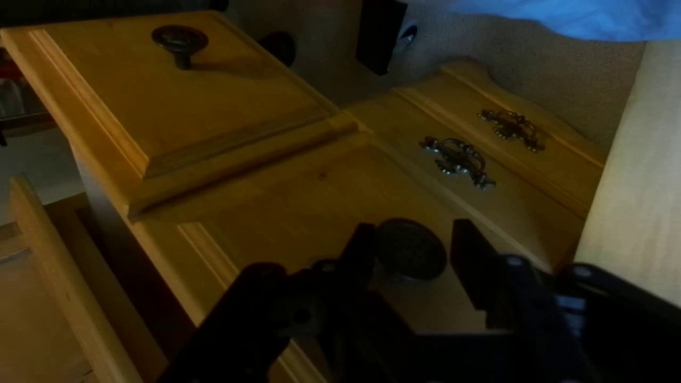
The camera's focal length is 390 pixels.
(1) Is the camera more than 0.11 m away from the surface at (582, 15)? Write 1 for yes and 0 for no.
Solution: 1
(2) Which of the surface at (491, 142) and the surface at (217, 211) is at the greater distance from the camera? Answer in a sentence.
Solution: Comparing the surface at (491, 142) with the surface at (217, 211), the object at greater depth is the surface at (491, 142).
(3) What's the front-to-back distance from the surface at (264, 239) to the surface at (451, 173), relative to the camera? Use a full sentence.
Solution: The depth of the surface at (451, 173) minus the depth of the surface at (264, 239) comes out to 0.271 m.
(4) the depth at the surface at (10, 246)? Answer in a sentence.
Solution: The camera sees the surface at (10, 246) at a depth of 0.315 m.
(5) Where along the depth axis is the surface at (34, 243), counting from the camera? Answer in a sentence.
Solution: From the lens, the surface at (34, 243) is about 0.300 m away.
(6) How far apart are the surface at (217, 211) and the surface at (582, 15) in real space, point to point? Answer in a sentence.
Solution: The estimated distance from the surface at (582, 15) to the surface at (217, 211) is 0.212 m.
